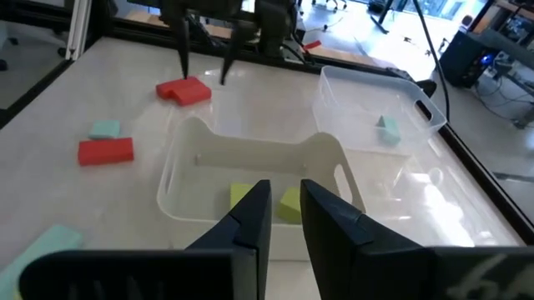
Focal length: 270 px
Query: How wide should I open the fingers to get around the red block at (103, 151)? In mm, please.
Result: ~30 mm
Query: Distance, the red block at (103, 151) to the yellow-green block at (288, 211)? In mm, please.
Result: ~238 mm
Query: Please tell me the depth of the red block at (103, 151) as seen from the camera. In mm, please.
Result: ~333 mm
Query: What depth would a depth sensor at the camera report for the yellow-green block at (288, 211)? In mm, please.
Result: ~314 mm
